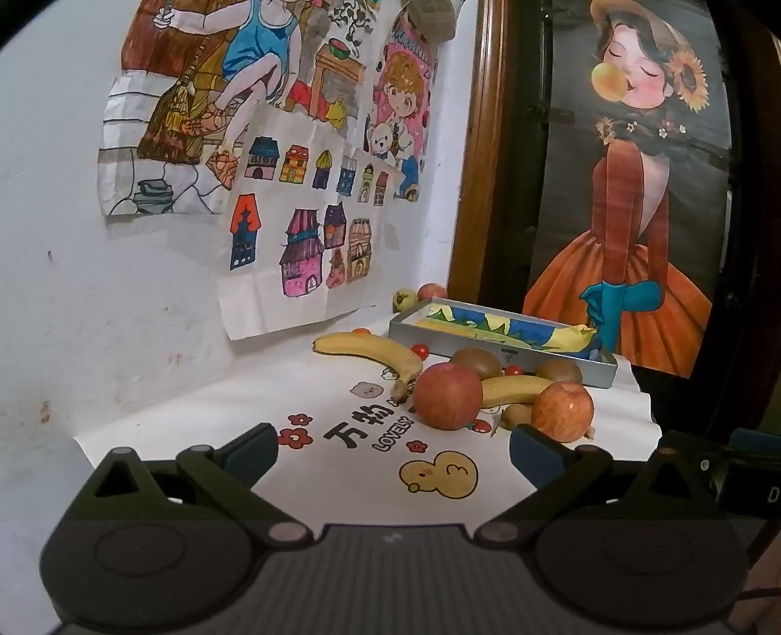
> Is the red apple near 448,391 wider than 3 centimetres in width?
Yes.
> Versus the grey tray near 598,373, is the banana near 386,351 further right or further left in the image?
left
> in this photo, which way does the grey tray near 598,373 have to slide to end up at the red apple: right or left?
left
